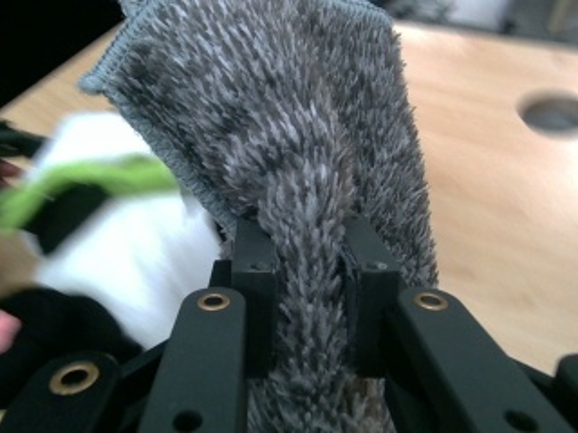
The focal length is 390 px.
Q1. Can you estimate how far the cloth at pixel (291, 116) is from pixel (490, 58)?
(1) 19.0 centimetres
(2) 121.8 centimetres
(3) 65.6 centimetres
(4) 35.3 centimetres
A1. 4

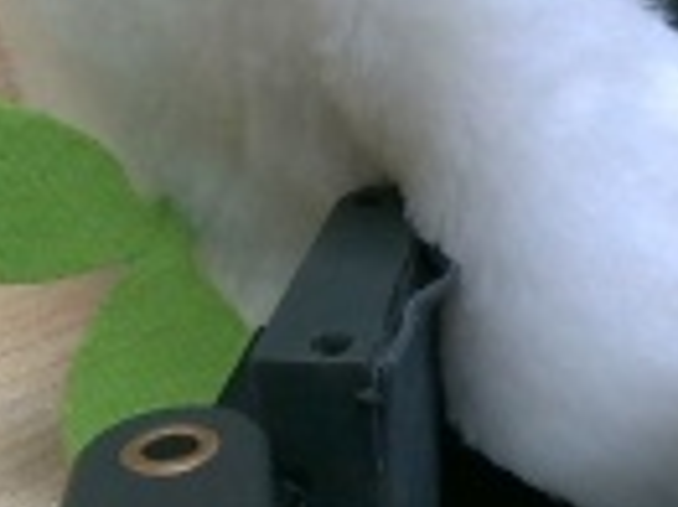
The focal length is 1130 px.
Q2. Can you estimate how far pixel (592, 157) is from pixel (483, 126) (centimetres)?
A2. 1.0 centimetres

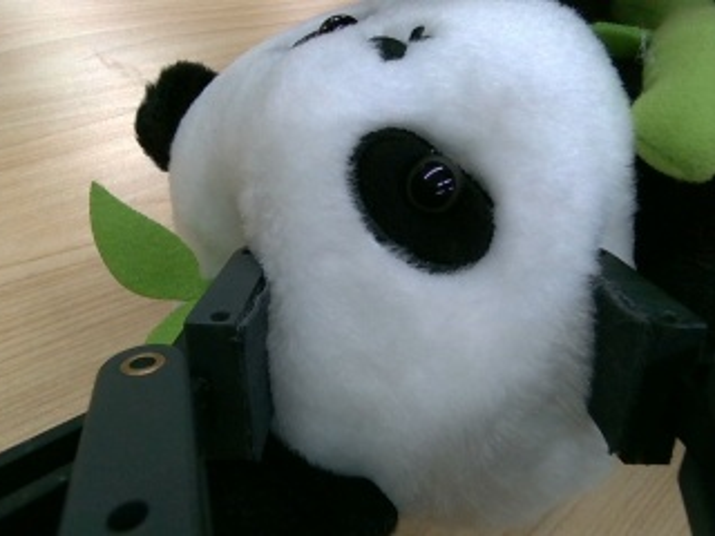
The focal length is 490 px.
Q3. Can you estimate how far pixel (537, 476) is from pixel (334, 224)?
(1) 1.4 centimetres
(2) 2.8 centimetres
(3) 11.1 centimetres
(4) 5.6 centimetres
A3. 4

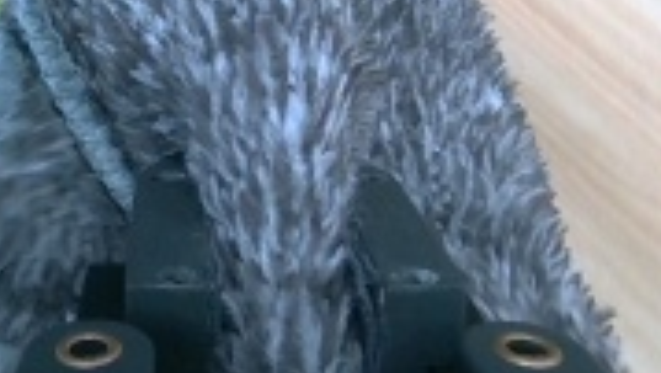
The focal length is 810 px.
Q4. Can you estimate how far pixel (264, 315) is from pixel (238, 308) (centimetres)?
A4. 0.3 centimetres

